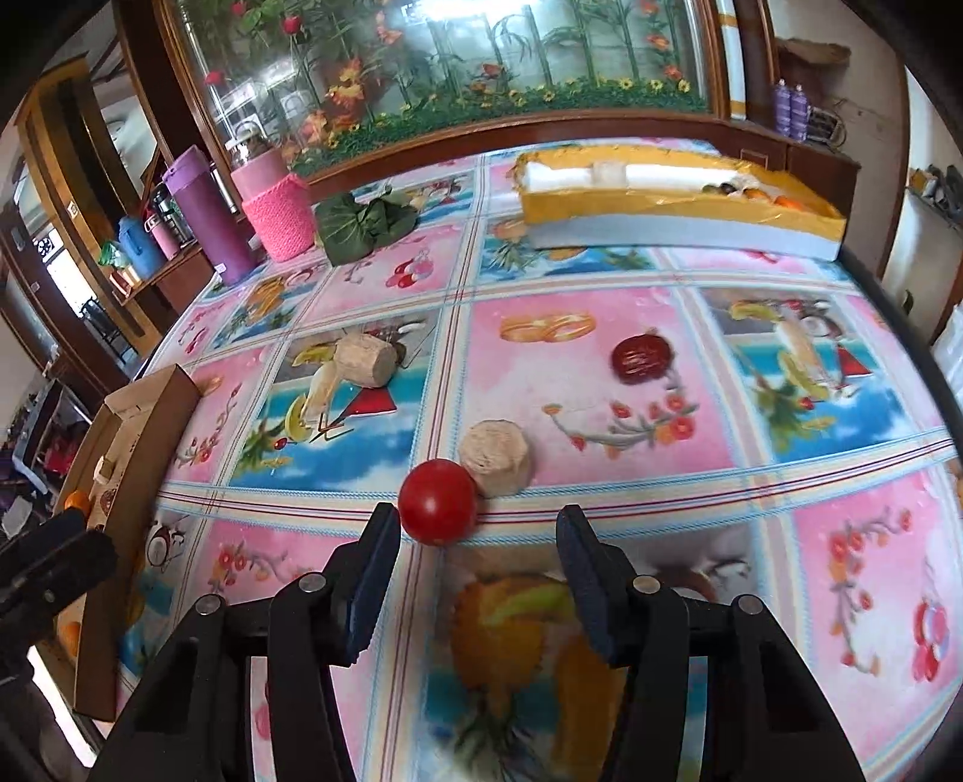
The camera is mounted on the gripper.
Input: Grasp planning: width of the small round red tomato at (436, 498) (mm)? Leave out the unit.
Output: 28
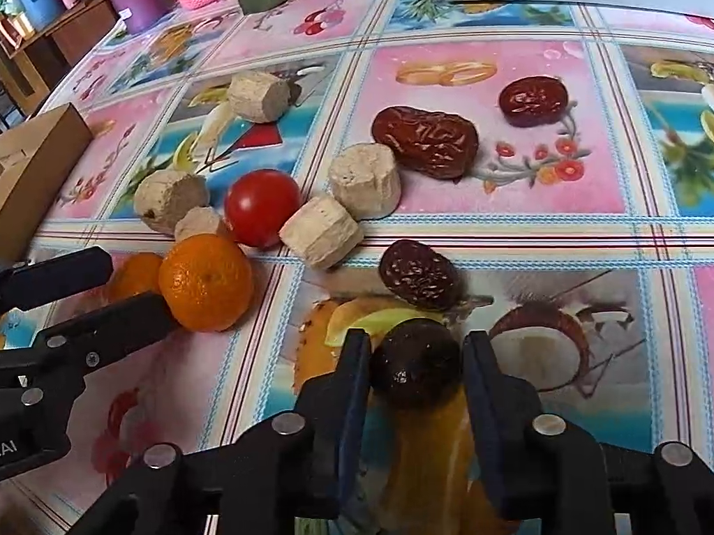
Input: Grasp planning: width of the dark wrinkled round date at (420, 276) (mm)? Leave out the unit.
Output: 18
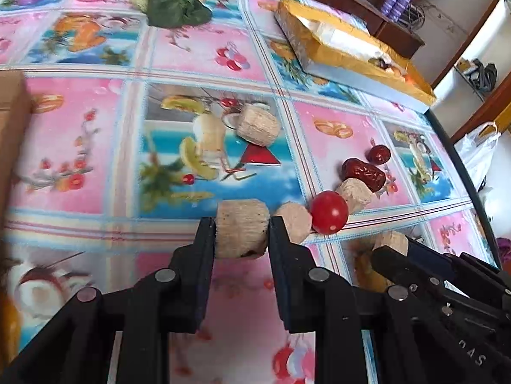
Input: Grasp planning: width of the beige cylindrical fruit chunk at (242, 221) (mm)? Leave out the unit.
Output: 23
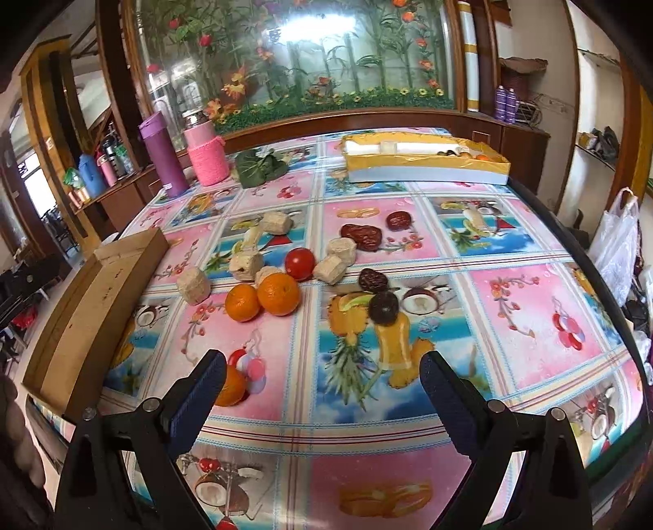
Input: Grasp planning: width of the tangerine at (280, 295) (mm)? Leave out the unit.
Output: 35
